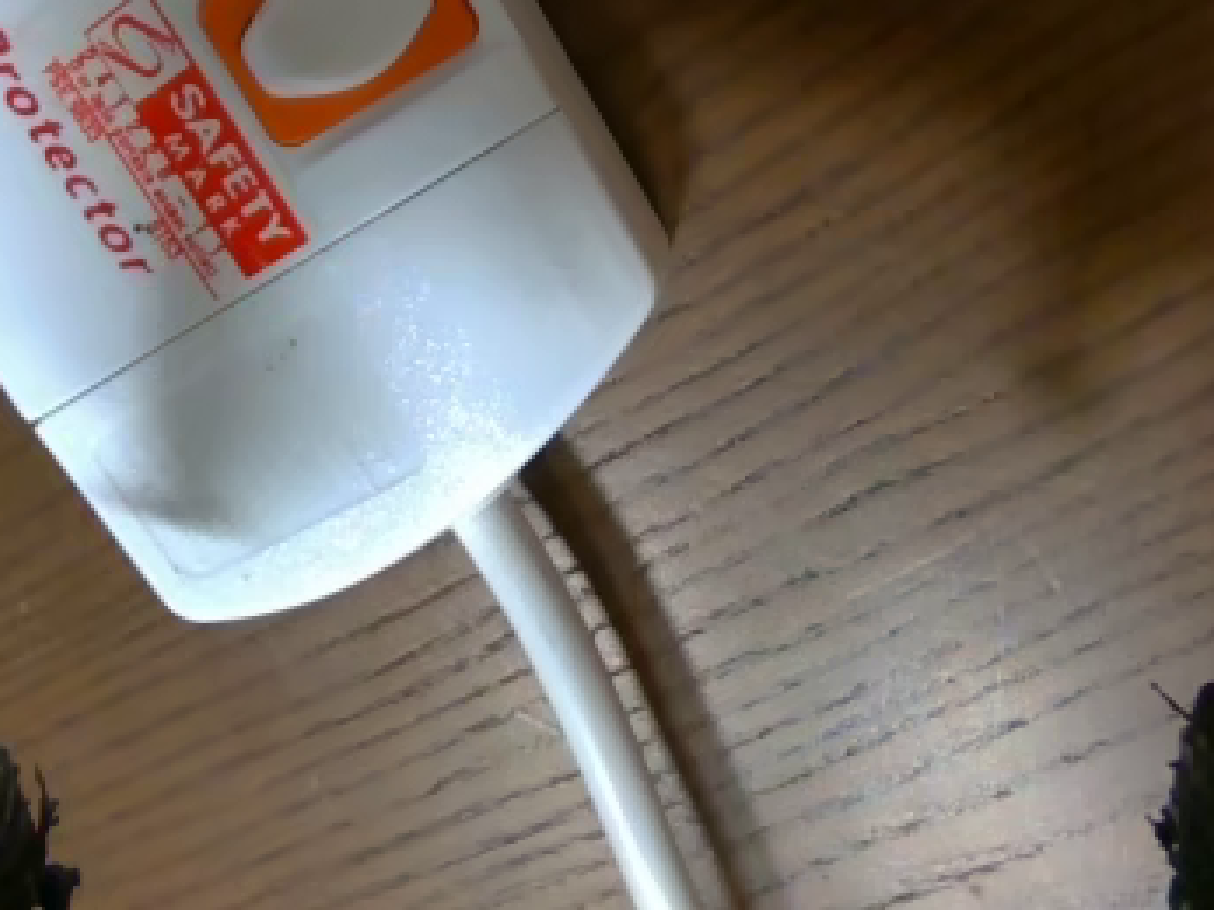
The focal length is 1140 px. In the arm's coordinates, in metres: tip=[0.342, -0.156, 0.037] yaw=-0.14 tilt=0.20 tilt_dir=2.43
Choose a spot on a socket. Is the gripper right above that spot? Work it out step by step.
Socket: pixel (281, 358)
Spot straight below the gripper: (633, 549)
Gap right in the picture ~ -0.032 m
Gap up in the picture ~ 0.031 m
Picture right, in the arm's axes = (cos(yaw), sin(yaw)) = (cos(-0.14), sin(-0.14)) = (0.990, -0.140)
Picture up, in the arm's axes = (-sin(yaw), cos(yaw)) = (0.140, 0.990)
Move = gap right * picture right + gap up * picture up = -0.032 * (0.990, -0.140) + 0.031 * (0.140, 0.990) = (-0.027, 0.035) m
New position = tip + move = (0.342, -0.156) + (-0.027, 0.035) = (0.315, -0.121) m
Distance to move = sqrt((-0.027)**2 + 0.035**2) = 0.044 m
Lined up (within 0.02 m)? 0.044 >= 0.02, so no
